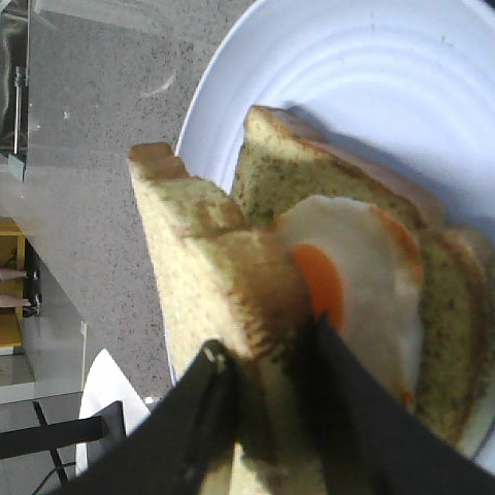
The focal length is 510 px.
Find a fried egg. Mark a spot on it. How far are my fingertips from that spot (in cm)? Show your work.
Where the fingertips would meet: pixel (275, 374), depth ≈ 11.7 cm
Fried egg: pixel (349, 284), depth ≈ 14.3 cm
Forward = object depth − fingertip depth = 14.3 − 11.7 = 2.6 cm
Right of the fingertips ≈ 2.1 cm
Down from the fingertips ≈ -1.8 cm
Distance = √(forward² + right² + down²) = √(2.6² + 2.1² + (-1.8)²) = 3.8 cm
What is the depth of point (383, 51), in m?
0.174
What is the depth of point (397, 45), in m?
0.168
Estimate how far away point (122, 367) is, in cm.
41.3
